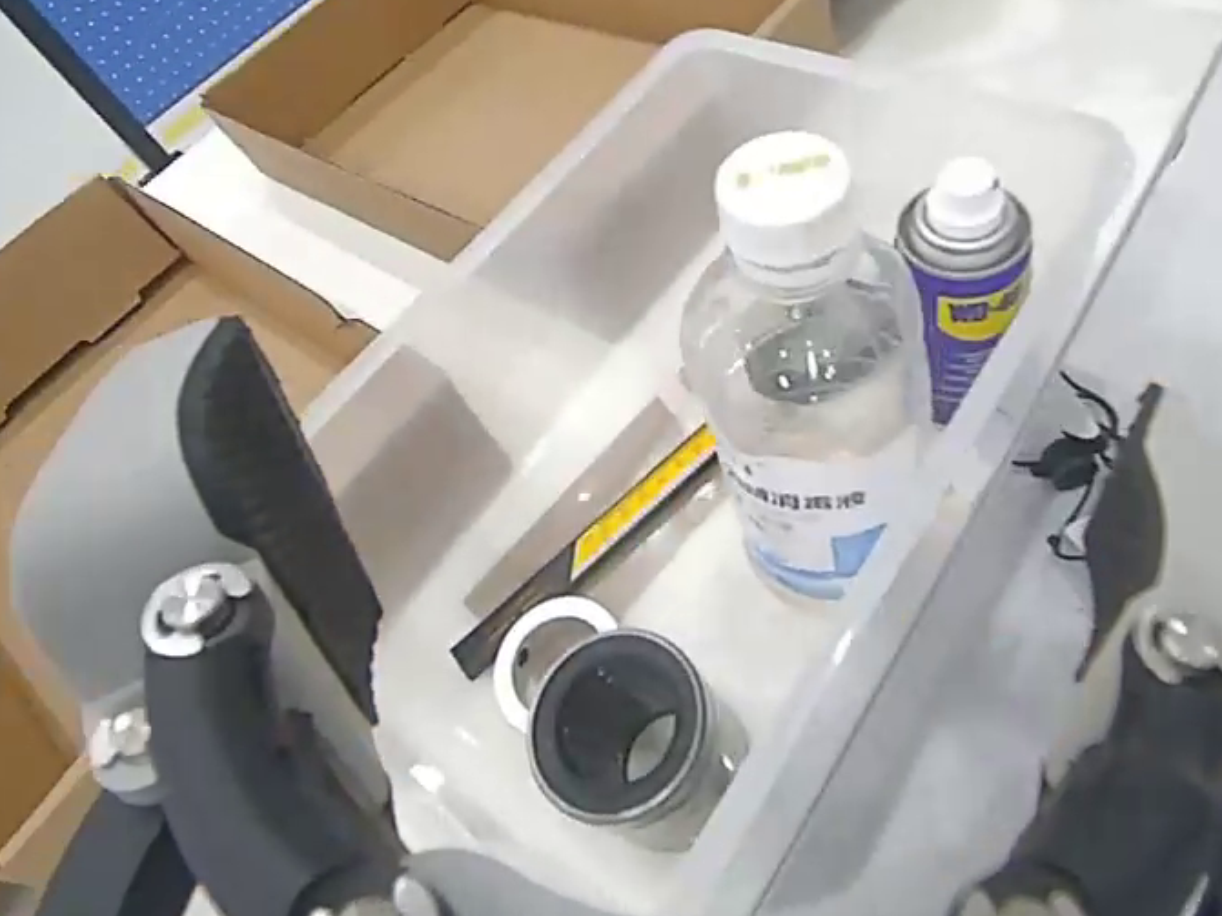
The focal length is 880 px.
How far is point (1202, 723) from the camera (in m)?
0.08
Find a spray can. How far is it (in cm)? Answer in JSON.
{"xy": [966, 237], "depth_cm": 27.0}
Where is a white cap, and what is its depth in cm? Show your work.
Pixel: (787, 224)
Endpoints: (776, 133), (798, 288)
Apparent span = √((798 − 776)² + (288 − 133)²) = 157 px
True span ≈ 3.4 cm
Distance from the camera = focal length × true span ÷ apparent span = 880 × 3.4 ÷ 157 = 19.1 cm
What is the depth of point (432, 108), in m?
0.57
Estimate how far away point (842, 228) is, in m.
0.18
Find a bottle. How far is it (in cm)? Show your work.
Pixel: (804, 325)
Endpoints: (701, 402), (921, 325)
Apparent span = √((921 − 701)² + (402 − 325)²) = 233 px
True span ≈ 5.7 cm
Distance from the camera = focal length × true span ÷ apparent span = 880 × 5.7 ÷ 233 = 21.5 cm
